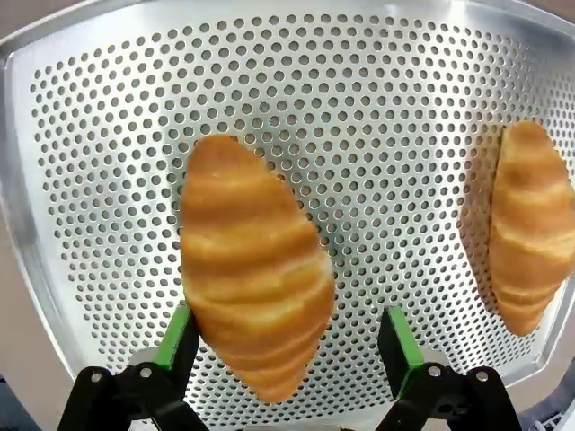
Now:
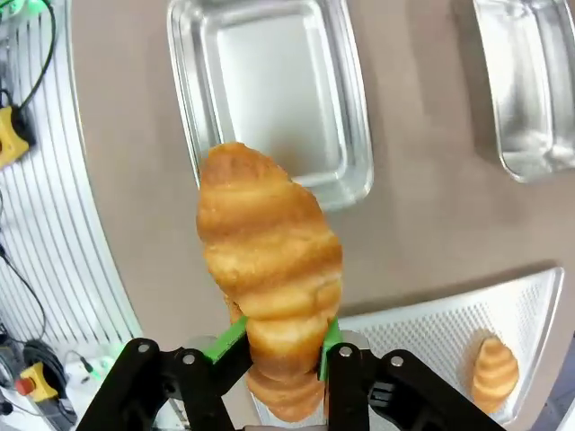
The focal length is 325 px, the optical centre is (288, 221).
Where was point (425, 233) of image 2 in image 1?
out of view
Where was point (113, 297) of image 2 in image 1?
out of view
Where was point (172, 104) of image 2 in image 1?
out of view
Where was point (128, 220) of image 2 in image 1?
out of view
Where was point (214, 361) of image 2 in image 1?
on the gripper
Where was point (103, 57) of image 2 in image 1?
out of view
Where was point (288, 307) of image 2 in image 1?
moved
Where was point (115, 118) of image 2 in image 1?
out of view
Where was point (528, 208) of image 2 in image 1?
out of view
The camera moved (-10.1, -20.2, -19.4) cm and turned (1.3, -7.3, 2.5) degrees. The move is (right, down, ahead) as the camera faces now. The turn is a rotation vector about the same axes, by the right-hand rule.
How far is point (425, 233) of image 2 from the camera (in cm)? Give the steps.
Same point in image 1: out of view, so can't triangulate
Depth ≈ 29.6 cm
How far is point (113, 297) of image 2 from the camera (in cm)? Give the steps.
Same point in image 1: out of view, so can't triangulate
Depth ≈ 48.2 cm
